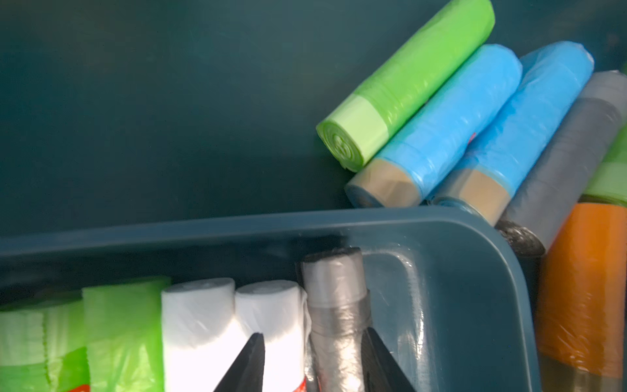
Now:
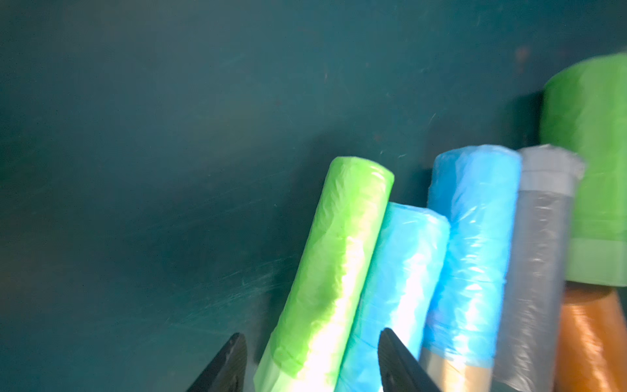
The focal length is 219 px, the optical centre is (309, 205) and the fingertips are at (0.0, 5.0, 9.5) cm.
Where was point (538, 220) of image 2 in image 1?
[599, 124]
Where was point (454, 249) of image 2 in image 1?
[515, 102]
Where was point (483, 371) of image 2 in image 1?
[504, 192]
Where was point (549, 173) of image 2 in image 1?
[616, 91]
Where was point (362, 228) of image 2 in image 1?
[455, 50]
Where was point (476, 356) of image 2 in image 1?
[503, 179]
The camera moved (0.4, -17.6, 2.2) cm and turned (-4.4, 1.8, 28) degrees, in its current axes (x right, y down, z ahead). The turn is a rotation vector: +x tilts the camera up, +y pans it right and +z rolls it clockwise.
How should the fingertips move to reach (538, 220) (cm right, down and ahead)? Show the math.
In image 1: (599, 124)
Lens distortion: small
Corrected for the turn = (599, 124) rotated by (4.4, -1.8, -28) degrees = (520, -21)
Shift in y = -21 - 220 = -241 px
Pixels from centre = -21 - 205 = -226 px
Depth = (focal length * move down - pixels from centre * move ahead) / shift = (219 * (-17.6) - (-226) * 2.2) / (-241) = (-3854.4 - (-497.2)) / (-241) = -3357.2 / (-241) = 13.9 cm
Right of the camera ≈ 14.6 cm
Down from the camera ≈ 0.8 cm
Offset = (right, down, depth) - fingertips = (14.6, 0.8, 13.9) - (0.0, 5.0, 9.5) = (14.6, -4.2, 4.4) cm
Is that point where the fingertips would close? no
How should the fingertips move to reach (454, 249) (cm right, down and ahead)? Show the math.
In image 1: (515, 102)
Lens distortion: small
Corrected for the turn = (515, 102) rotated by (4.4, -1.8, -28) degrees = (436, -3)
Shift in y = -3 - 249 = -252 px
Pixels from centre = -3 - 205 = -208 px
Depth = (focal length * move down - pixels from centre * move ahead) / shift = (219 * (-17.6) - (-208) * 2.2) / (-252) = (-3854.4 - (-457.6)) / (-252) = -3396.8 / (-252) = 13.5 cm
Right of the camera ≈ 8.9 cm
Down from the camera ≈ 2.5 cm
Offset = (right, down, depth) - fingertips = (8.9, 2.5, 13.5) - (0.0, 5.0, 9.5) = (8.9, -2.5, 4.0) cm
Is that point where the fingertips would close? no
